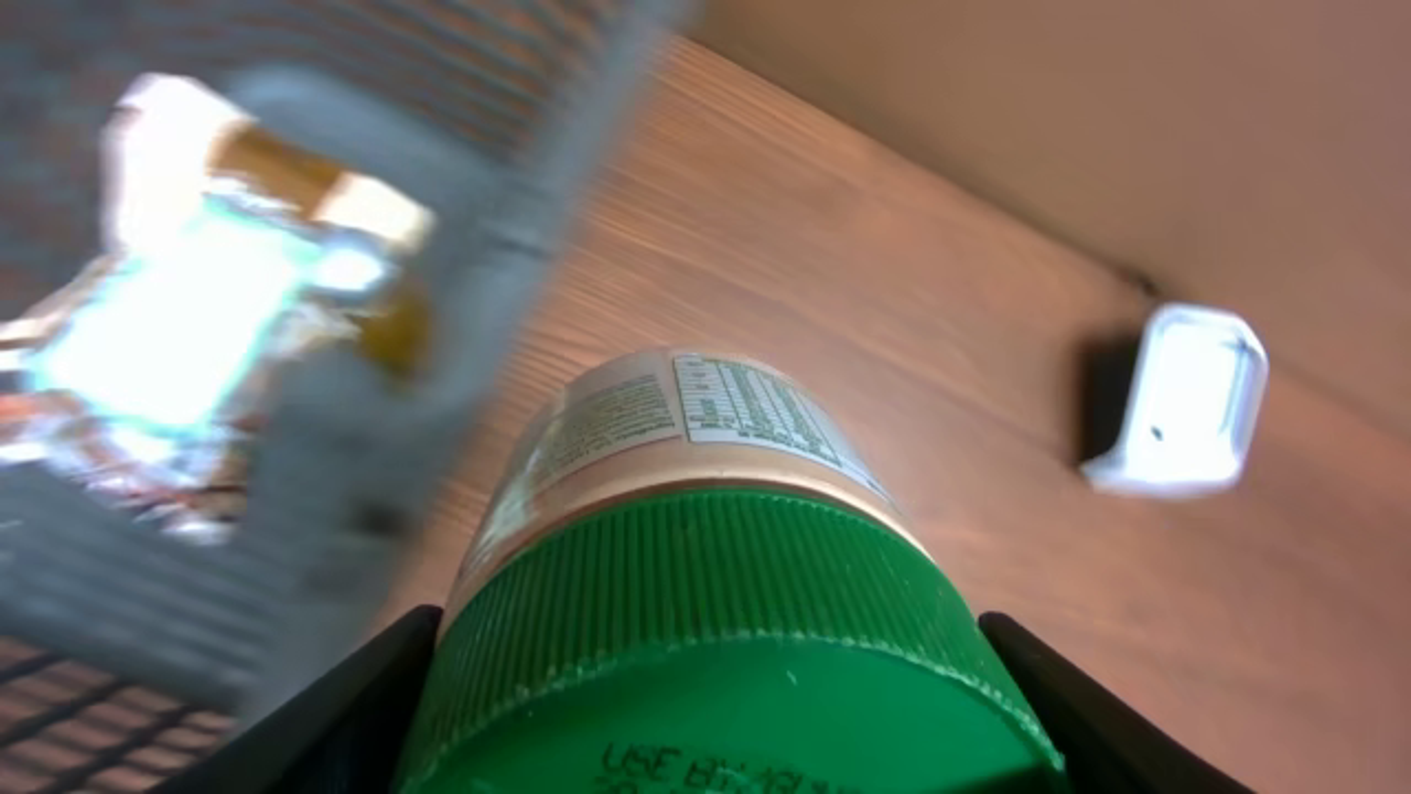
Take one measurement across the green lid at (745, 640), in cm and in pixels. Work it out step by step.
Actual size: about 5.7 cm
Edge pixels: (444, 640), (984, 640)
Size in pixels = 984 - 444 = 540 px
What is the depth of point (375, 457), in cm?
42.6
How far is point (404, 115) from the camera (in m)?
0.46
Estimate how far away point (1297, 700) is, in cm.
56.1
